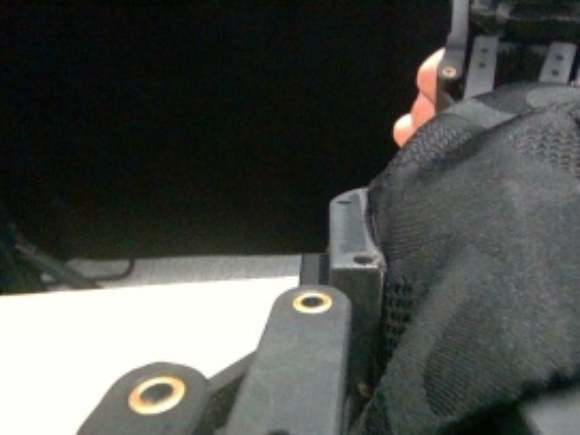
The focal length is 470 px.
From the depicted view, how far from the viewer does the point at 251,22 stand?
1192mm

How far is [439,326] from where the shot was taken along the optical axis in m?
0.066

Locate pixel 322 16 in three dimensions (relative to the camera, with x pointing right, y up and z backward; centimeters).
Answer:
(8.2, 50.7, -116.2)

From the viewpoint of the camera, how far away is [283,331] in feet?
0.225

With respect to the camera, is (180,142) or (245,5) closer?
(245,5)

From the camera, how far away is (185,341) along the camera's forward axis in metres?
0.482

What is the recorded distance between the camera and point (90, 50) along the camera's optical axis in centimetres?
127.0

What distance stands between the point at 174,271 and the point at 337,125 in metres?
0.829

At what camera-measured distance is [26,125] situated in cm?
139.5

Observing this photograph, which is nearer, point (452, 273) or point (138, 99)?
point (452, 273)

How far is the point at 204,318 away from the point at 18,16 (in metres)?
1.134

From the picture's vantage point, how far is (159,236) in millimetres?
1571

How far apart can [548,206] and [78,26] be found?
139.9cm

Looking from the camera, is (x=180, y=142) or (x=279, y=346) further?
(x=180, y=142)

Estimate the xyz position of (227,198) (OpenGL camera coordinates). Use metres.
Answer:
(-0.189, 0.060, -1.470)

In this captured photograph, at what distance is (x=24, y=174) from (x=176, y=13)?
701mm

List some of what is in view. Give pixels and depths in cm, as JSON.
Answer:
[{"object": "fabric", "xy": [540, 268], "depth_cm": 6.3}]

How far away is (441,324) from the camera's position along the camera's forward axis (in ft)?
0.220
